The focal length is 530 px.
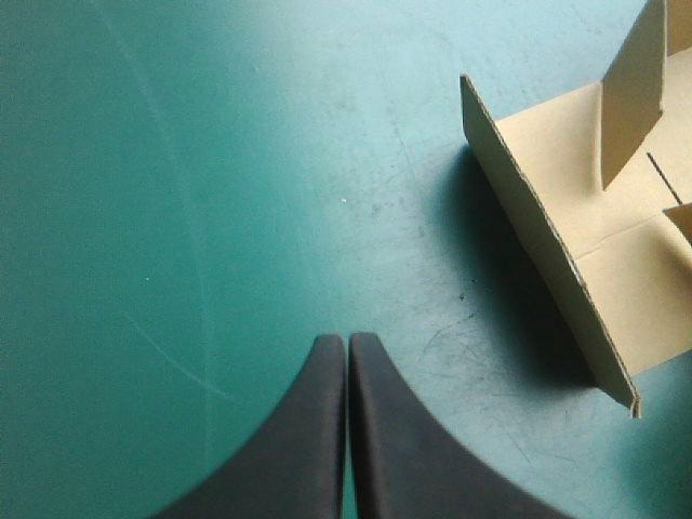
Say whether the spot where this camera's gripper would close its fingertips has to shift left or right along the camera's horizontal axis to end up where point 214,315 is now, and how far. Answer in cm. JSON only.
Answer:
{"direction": "left", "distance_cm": 8.2}

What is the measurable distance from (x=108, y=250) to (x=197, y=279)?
63 millimetres

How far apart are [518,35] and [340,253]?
0.669 ft

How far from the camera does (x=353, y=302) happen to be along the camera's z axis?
33.7 cm

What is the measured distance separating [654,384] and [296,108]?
0.284 meters

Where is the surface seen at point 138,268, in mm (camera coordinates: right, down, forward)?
(-131, 23, 348)

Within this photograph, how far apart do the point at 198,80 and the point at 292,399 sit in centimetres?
34.0

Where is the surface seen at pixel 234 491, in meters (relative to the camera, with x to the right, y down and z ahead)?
(-0.013, 0.030, 0.063)

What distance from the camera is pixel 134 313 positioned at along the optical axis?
340mm

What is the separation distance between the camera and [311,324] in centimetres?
33.4

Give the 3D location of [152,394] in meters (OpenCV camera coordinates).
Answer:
(-0.114, 0.098, 0.326)

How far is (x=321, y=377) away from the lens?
95 mm

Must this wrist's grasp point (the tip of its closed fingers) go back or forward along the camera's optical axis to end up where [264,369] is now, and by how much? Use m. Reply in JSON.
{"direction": "forward", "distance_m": 0.208}

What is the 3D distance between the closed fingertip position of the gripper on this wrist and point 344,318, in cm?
21.5

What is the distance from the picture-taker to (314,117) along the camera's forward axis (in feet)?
1.224

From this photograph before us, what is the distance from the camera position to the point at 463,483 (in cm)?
6.4

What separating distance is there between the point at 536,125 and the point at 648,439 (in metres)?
0.203

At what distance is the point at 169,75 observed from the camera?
387 mm

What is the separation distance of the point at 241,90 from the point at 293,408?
0.329 metres

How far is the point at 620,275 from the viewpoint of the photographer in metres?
0.332

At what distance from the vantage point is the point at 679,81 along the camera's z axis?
0.362 meters

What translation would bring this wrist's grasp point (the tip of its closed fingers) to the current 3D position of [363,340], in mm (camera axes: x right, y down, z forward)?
(3, -9, -10)
